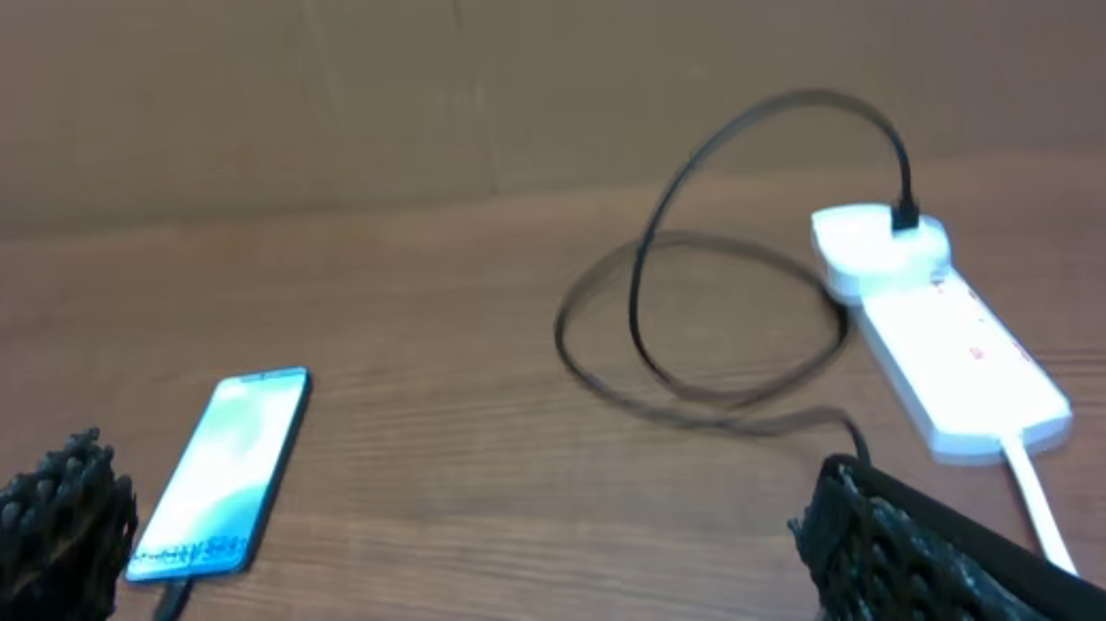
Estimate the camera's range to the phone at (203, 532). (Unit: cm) 39.3 cm
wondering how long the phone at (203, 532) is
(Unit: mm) 156 mm
